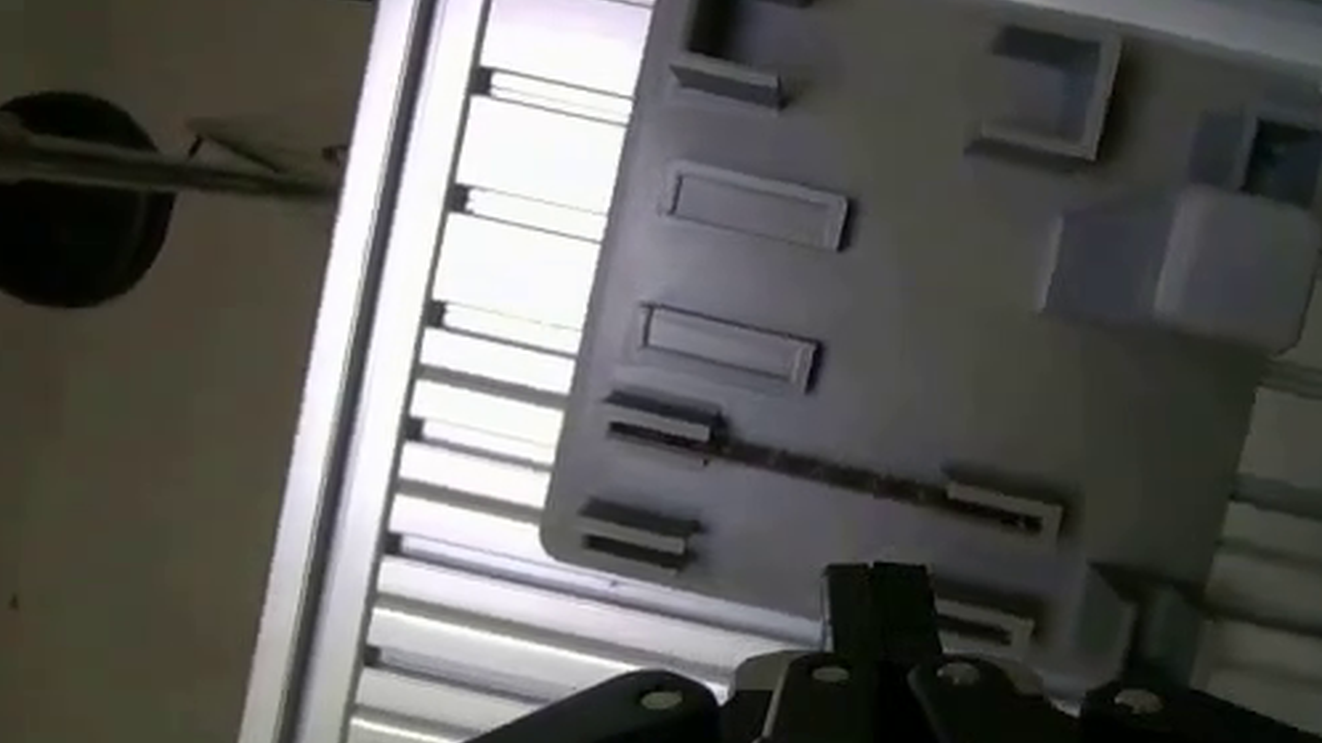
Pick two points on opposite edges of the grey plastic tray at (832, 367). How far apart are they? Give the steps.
Actual size ~ 21.5 cm
Edge pixels: (607, 240), (1254, 389)
Apparent size = sqrt((1254 - 607)**2 + (389 - 240)**2) = 664 px
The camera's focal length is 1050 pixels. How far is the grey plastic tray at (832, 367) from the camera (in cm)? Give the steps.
Depth = focal length * actual size / apparent size = 1050 * 21.5 / 664 = 34.0 cm
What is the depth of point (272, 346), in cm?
111.6
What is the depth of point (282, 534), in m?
0.352
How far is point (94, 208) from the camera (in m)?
1.099
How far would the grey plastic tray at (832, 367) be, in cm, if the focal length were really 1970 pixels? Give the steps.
Depth = focal length * actual size / apparent size = 1970 * 21.5 / 664 = 63.8 cm
